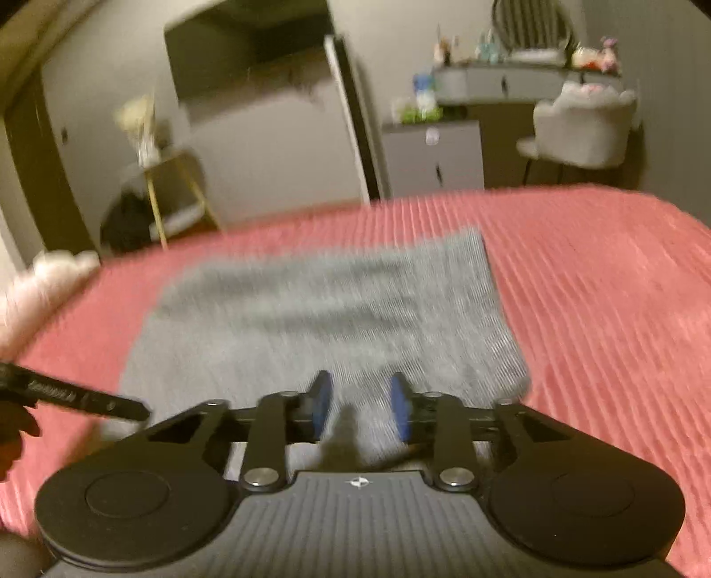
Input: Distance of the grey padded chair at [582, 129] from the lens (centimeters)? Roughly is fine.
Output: 88 cm
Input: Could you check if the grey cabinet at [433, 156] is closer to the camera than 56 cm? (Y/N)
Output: N
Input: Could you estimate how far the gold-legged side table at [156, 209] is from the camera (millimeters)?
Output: 1601 mm
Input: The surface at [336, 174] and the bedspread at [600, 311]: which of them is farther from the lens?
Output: the surface at [336, 174]
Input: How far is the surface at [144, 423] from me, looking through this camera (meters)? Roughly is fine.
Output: 0.20 m
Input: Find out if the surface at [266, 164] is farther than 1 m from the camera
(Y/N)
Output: Y
